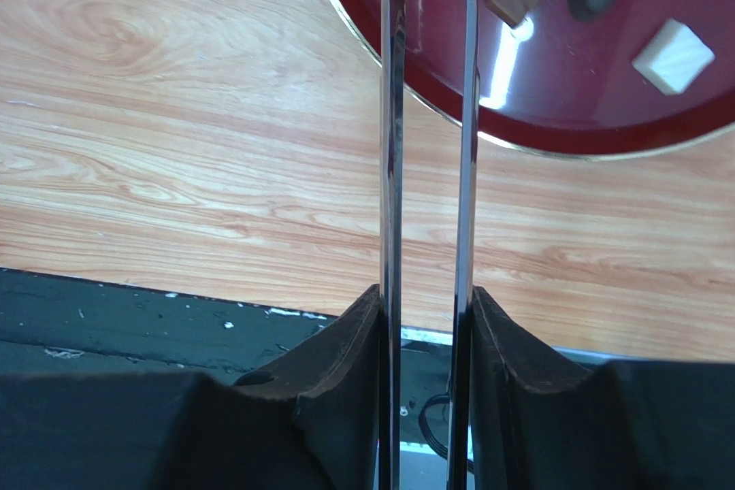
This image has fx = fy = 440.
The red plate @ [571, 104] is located 6.1 in from the end effector's fingertips.
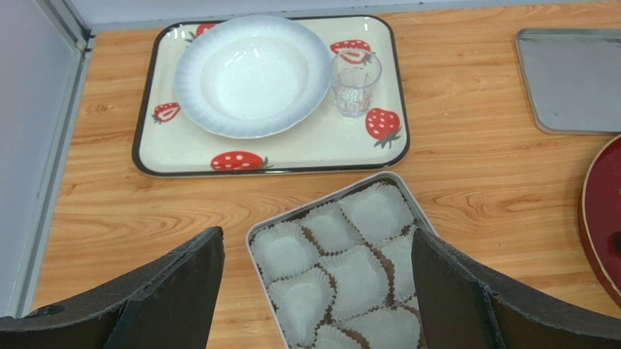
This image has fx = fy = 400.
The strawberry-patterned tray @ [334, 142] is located 14.9 in from the end effector's fingertips.
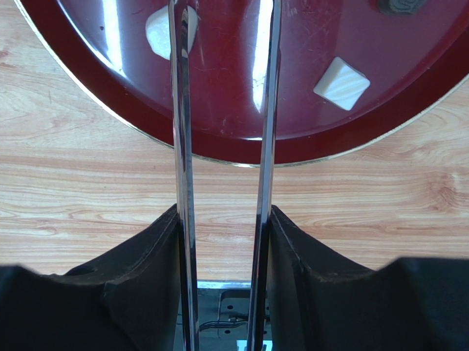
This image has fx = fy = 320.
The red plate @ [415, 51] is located 6.9 in from the end effector's fingertips.
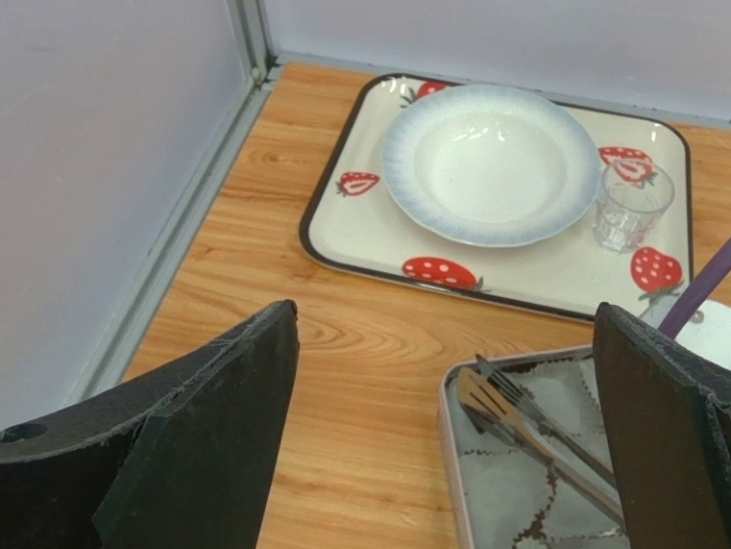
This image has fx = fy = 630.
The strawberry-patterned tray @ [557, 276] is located 16.8 in from the end effector's fingertips.
